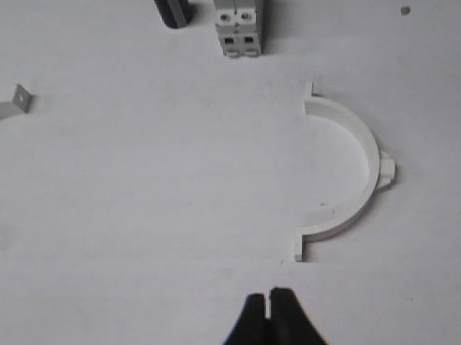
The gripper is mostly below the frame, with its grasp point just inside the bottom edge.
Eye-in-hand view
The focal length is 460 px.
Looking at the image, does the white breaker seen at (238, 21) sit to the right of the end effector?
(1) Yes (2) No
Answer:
2
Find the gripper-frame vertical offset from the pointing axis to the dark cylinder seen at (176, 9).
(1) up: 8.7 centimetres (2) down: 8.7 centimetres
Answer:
1
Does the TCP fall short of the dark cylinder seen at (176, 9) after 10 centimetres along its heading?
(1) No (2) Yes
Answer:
2
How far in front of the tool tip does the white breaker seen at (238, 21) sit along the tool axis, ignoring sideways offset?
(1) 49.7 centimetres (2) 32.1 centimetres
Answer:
2
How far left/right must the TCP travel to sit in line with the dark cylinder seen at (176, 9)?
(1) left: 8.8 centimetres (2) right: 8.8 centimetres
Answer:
1
